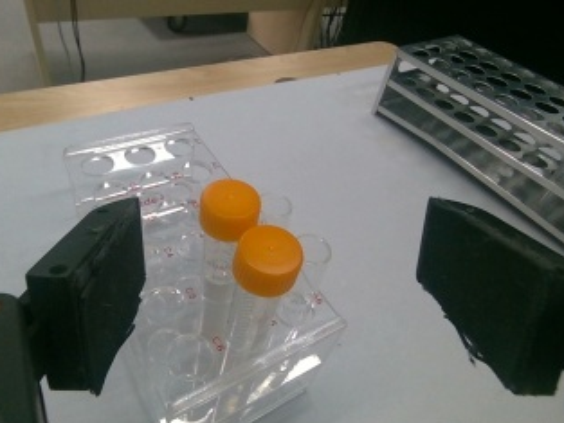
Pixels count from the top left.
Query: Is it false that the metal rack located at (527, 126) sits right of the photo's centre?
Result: no
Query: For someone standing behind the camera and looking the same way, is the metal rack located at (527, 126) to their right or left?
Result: right
